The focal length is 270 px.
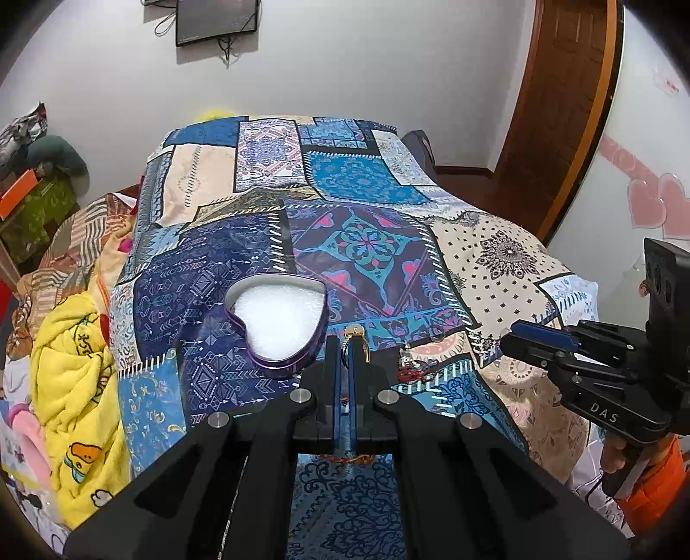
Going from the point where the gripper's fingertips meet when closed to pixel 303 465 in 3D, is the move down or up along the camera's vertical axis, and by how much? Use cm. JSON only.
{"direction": "down", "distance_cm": 10.9}

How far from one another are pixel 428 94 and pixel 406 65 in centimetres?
26.6

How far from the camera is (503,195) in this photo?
184.3 cm

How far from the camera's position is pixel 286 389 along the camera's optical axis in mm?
210

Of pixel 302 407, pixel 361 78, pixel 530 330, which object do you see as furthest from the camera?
pixel 361 78

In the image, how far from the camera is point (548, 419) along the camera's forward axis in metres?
0.189

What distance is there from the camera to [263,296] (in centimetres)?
25.0

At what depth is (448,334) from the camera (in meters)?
0.274

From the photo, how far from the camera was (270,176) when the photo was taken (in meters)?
0.562

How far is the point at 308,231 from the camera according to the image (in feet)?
1.082

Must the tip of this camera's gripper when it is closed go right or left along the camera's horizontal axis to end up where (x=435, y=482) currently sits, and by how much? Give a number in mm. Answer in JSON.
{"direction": "right", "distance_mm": 21}

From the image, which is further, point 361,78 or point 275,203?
point 361,78

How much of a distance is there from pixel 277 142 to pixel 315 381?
691 mm

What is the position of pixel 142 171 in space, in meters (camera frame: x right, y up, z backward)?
(-1.164, 0.606, -1.088)

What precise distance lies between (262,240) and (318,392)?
10.21 inches

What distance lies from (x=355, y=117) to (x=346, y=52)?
0.423 metres

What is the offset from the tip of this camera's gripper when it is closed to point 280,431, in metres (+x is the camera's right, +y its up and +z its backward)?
(-0.018, -0.008, 0.068)

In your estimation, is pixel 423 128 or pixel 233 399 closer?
pixel 233 399

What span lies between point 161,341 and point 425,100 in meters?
1.818

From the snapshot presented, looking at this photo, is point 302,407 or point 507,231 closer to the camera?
point 302,407

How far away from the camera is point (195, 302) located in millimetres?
240

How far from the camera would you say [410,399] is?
0.078 metres

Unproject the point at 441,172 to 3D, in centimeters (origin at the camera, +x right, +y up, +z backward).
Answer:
(75.3, 82.9, -186.8)

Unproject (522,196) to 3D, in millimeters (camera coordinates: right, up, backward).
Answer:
(1352, 622, -1637)

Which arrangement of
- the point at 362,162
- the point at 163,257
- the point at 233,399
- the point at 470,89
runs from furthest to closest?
the point at 470,89
the point at 362,162
the point at 163,257
the point at 233,399

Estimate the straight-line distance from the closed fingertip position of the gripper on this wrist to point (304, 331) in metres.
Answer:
0.105

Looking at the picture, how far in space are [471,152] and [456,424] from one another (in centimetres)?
227.5
